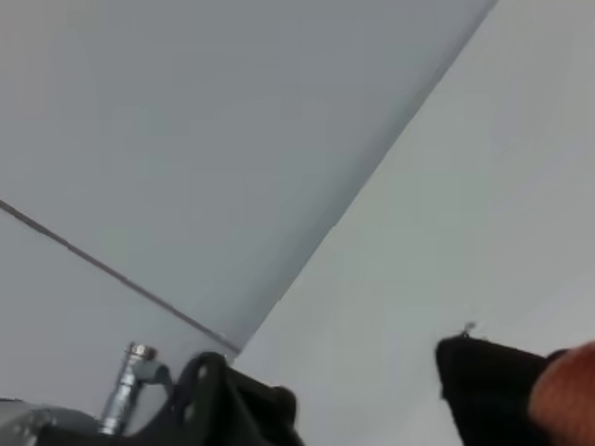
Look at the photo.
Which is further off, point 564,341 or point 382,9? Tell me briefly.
Point 382,9, by depth.

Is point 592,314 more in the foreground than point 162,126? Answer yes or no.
yes

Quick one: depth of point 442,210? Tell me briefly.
That's 24.8 in.

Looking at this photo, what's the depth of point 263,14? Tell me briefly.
Roughly 27.3 in from the viewpoint.

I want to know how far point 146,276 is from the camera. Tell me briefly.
I'd estimate 28.2 in.

